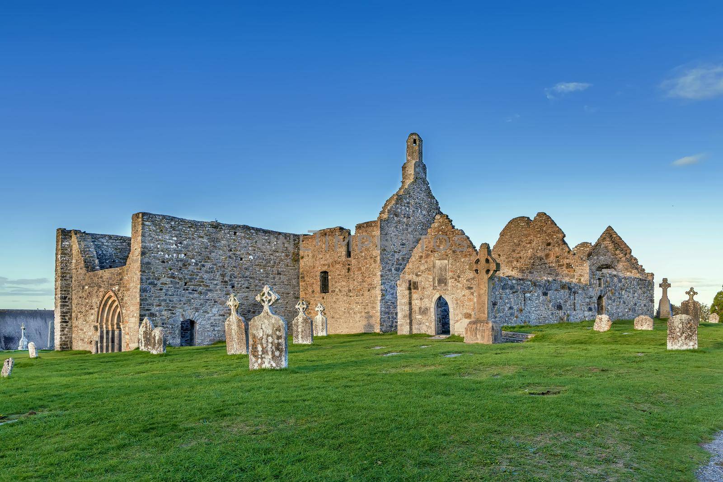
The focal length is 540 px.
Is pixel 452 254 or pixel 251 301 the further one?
pixel 251 301

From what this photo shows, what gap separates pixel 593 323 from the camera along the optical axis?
77.6 feet

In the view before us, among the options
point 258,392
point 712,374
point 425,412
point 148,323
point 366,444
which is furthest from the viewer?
point 148,323

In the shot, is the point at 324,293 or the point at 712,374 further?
the point at 324,293

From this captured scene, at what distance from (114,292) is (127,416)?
18760 millimetres

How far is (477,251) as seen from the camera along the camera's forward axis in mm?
20734

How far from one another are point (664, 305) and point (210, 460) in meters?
31.1

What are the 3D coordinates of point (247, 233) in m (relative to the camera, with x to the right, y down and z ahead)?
(-5.69, -0.36, 26.69)

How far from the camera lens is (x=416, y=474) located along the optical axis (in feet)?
16.8

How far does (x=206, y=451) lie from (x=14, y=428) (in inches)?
124

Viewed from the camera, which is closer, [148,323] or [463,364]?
[463,364]

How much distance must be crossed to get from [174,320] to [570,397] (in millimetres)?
19103

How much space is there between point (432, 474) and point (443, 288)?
16.6 metres

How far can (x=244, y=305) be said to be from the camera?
2611 centimetres

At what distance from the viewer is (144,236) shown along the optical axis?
2259cm

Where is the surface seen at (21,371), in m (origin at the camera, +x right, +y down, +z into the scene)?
(-8.79, 3.37, 13.84)

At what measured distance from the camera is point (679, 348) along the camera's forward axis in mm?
13789

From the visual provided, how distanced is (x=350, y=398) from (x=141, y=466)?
3324 millimetres

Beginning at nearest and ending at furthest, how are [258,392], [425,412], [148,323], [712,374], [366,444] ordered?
[366,444] < [425,412] < [258,392] < [712,374] < [148,323]

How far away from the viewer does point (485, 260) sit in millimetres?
17672

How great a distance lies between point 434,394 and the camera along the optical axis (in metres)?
8.23

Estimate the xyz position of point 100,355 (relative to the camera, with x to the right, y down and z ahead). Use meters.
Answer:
(-8.87, 3.91, 18.23)

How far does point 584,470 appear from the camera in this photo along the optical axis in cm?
530
